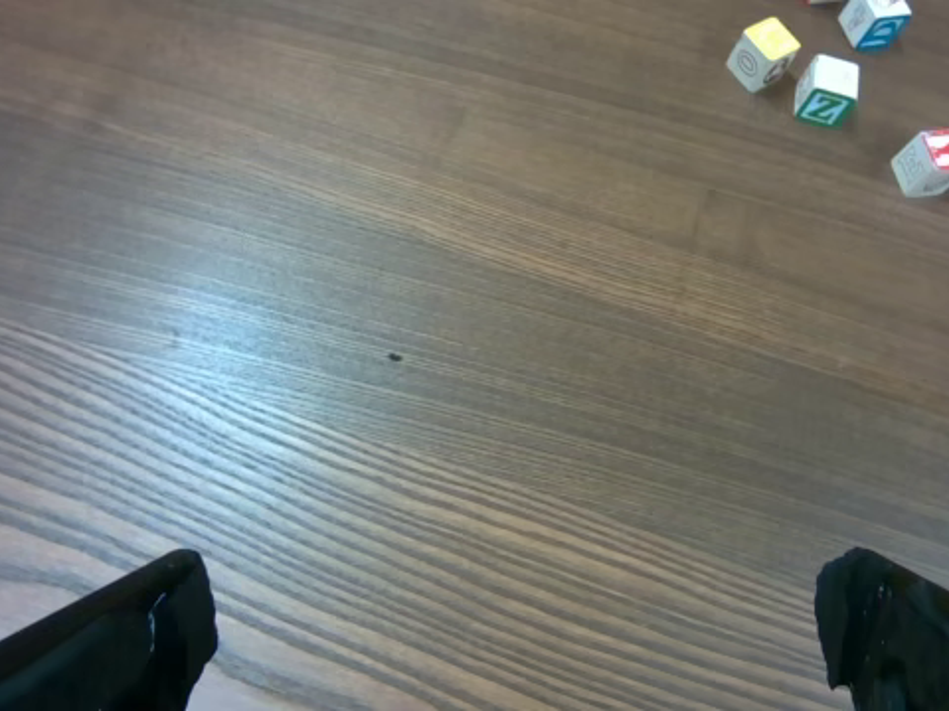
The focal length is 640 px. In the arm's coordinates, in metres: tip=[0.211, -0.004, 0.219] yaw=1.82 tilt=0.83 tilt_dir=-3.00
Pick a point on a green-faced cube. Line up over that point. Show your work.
Green-faced cube: at (827, 95)
Going straight down, the gripper lands at: (470, 595)
Offset right in the picture ≈ 0.222 m
Offset up in the picture ≈ 0.309 m
Picture right, in the arm's axes = (cos(yaw), sin(yaw)) = (cos(1.82), sin(1.82)) = (-0.247, 0.969)
Picture up, in the arm's axes = (-sin(yaw), cos(yaw)) = (-0.969, -0.247)
Move = offset right × picture right + offset up × picture up = 0.222 × (-0.247, 0.969) + 0.309 × (-0.969, -0.247) = (-0.354, 0.139) m
Target = tip + move = (0.211, -0.004) + (-0.354, 0.139) = (-0.143, 0.135) m
Length of the move = √((-0.354)² + 0.139²) = 0.380 m
Lined up to begin with (within 0.02 m)? 0.380 ≥ 0.02, so no
